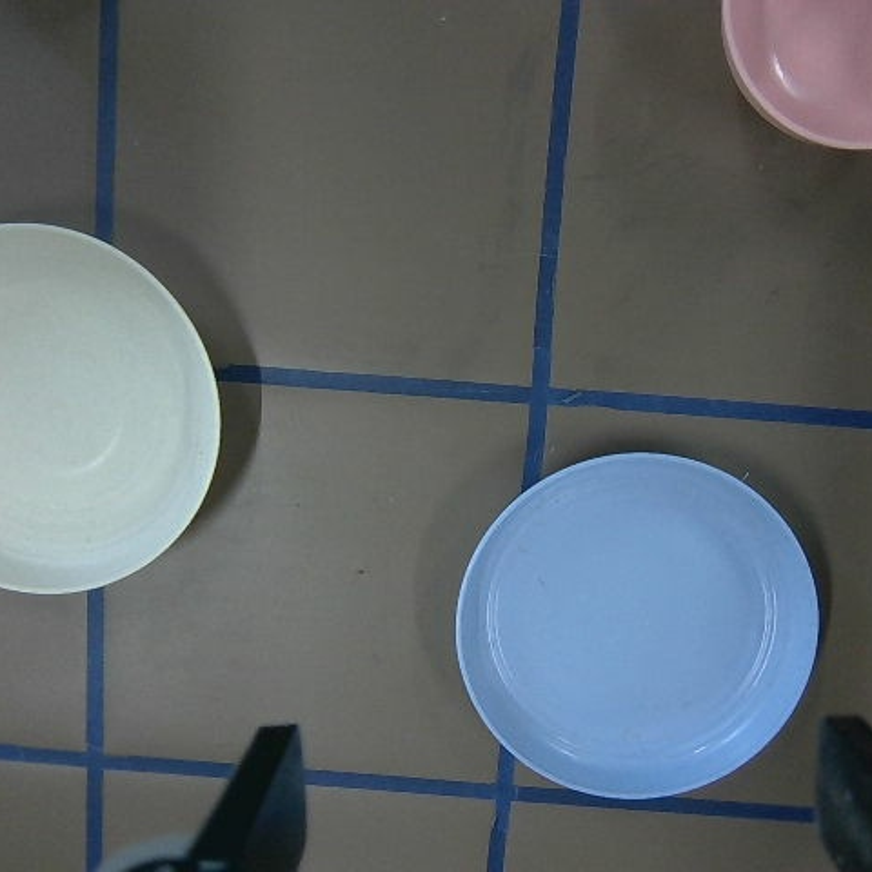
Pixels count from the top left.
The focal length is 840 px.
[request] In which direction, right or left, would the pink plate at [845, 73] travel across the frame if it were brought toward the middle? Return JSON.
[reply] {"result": "left"}
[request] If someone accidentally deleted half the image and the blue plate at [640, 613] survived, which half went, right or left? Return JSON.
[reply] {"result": "left"}
